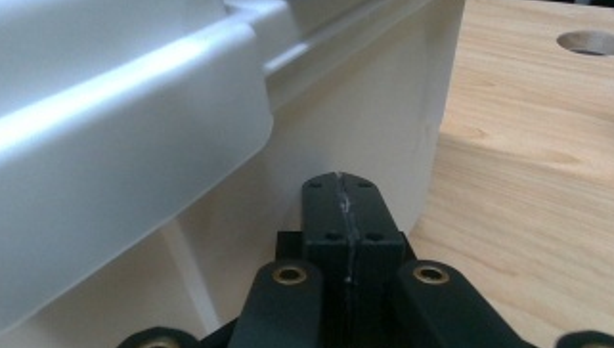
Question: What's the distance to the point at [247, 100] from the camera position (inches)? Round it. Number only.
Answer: 3

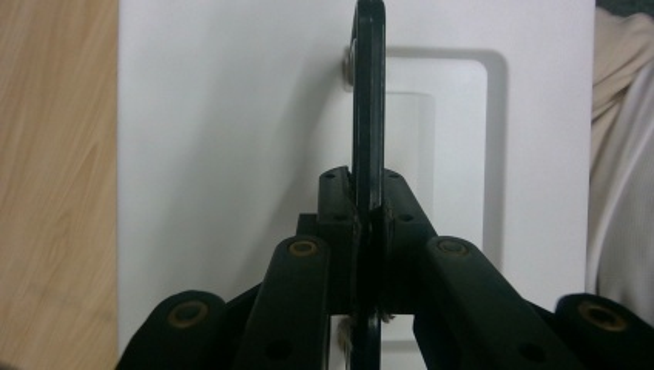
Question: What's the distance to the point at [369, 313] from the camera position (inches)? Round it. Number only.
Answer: 3

